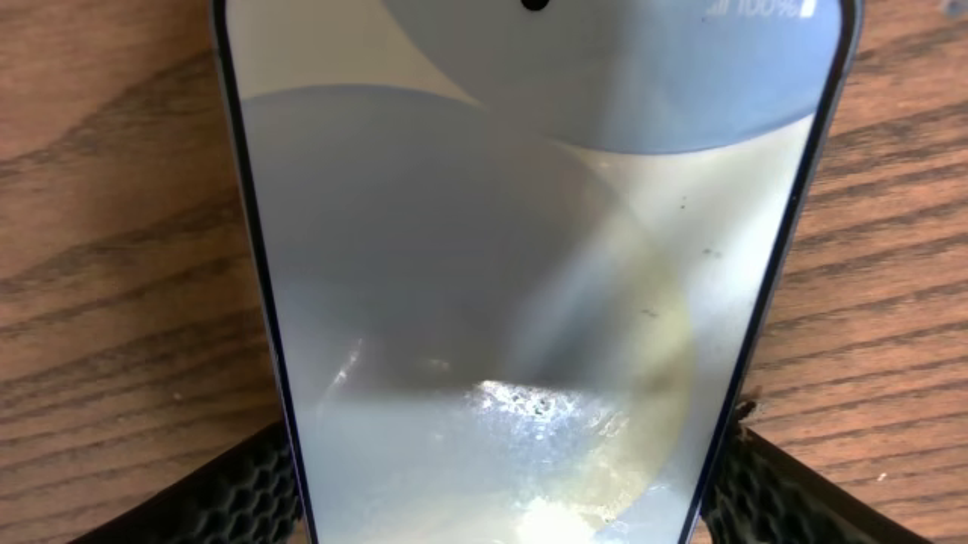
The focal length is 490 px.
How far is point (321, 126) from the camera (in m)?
0.061
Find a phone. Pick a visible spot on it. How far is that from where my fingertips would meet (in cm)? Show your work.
Where the fingertips would meet: pixel (480, 446), depth ≈ 9.5 cm
Phone: pixel (530, 160), depth ≈ 6.3 cm
Forward = object depth − fingertip depth = 6.3 − 9.5 = -3.2 cm
Right of the fingertips ≈ 0.7 cm
Down from the fingertips ≈ -4.8 cm
Straight-line distance = √(forward² + right² + down²) = √((-3.2)² + 0.7² + (-4.8)²) = 5.8 cm
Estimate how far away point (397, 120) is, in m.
0.061
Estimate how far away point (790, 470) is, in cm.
7.0
